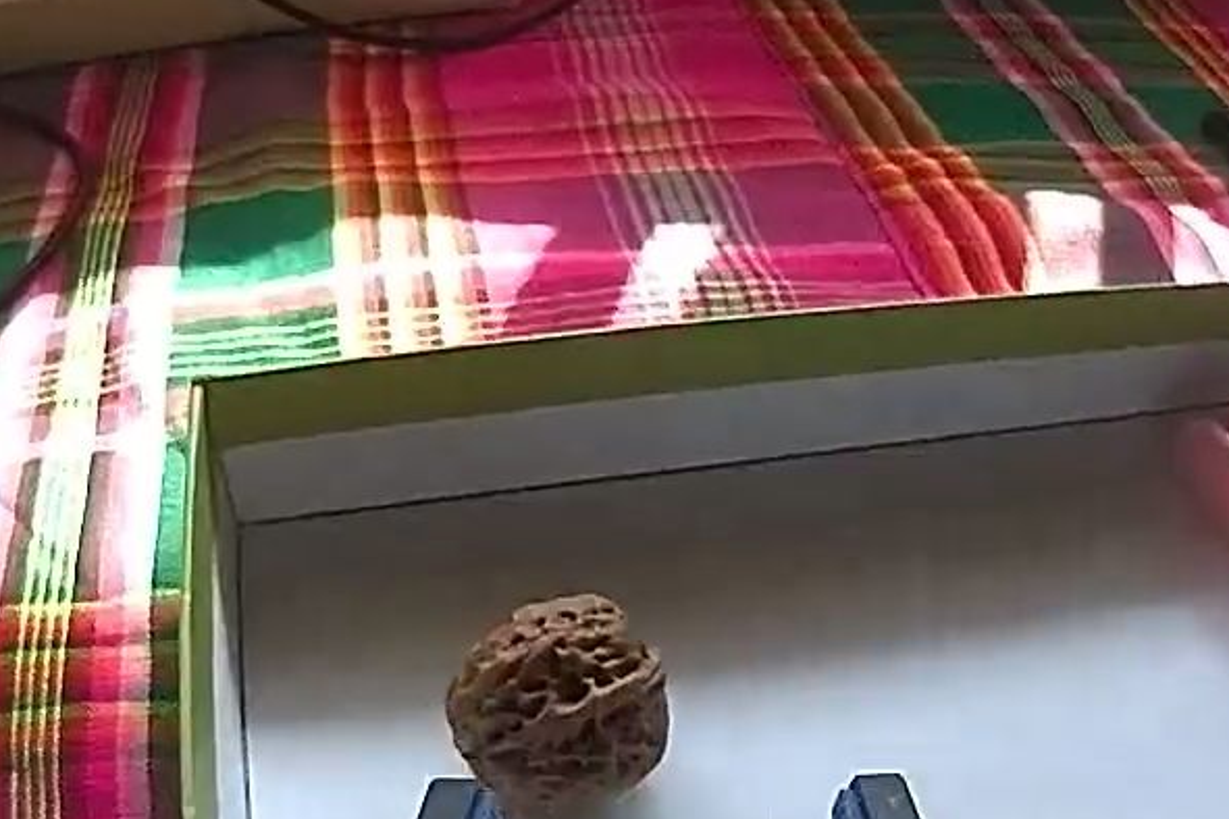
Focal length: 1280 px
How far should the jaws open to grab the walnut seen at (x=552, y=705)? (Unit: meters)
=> 0.030 m
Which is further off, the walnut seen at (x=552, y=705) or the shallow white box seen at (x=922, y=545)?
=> the shallow white box
